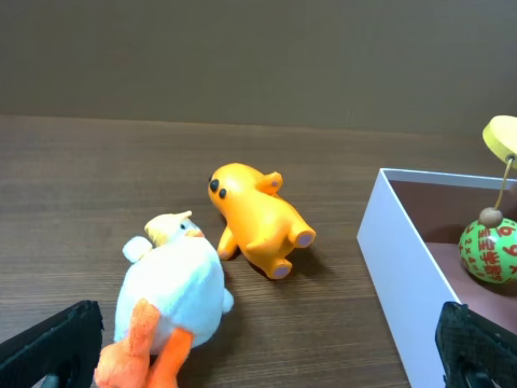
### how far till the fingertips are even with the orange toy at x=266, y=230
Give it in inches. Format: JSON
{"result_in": 7}

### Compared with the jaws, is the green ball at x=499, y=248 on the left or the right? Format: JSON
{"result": "right"}

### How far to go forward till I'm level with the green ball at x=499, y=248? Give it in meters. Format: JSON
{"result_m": 0.20}

